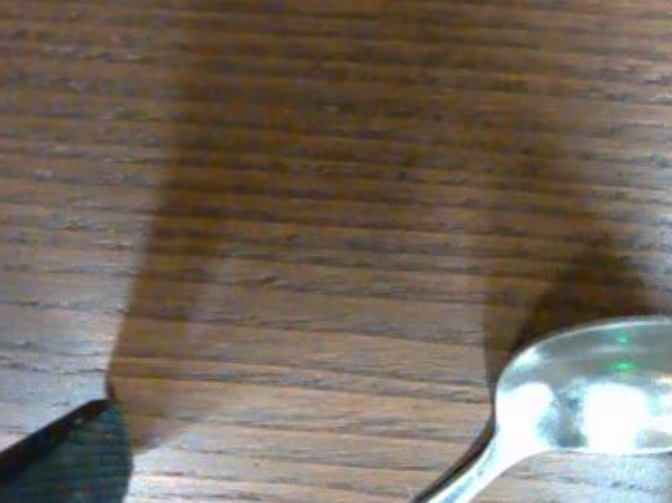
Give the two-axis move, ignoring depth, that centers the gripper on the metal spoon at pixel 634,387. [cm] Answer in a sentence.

Aligning the claw with the metal spoon at pixel 634,387 in the gripper's frame takes 3.2 centimeters to the right and 1.4 centimeters up.

